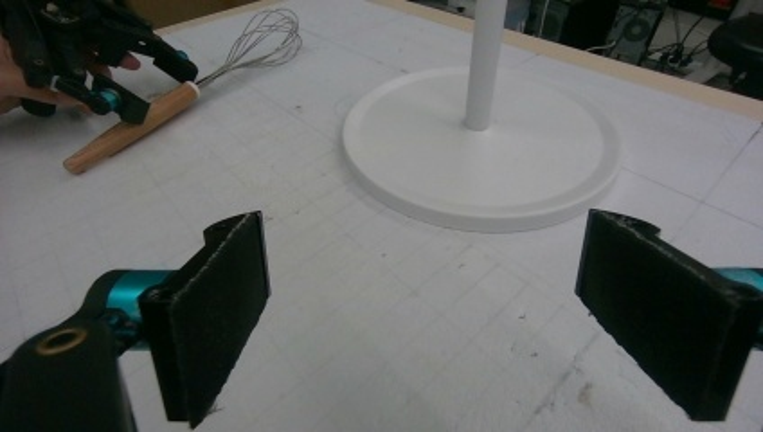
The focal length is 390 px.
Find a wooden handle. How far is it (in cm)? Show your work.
Location: (119, 137)
Opposite edges: (67, 170), (197, 87)
Apparent span = sqrt((197 - 67)**2 + (170 - 87)**2) = 154 px
Actual span ~ 12.4 cm
Distance = focal length * actual span / apparent span = 390 * 12.4 / 154 = 31.4 cm
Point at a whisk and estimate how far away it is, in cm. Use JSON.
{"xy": [270, 31], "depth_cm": 50.6}
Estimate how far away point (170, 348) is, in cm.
6.3
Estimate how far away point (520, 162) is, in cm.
26.5
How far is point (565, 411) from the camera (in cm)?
16.2
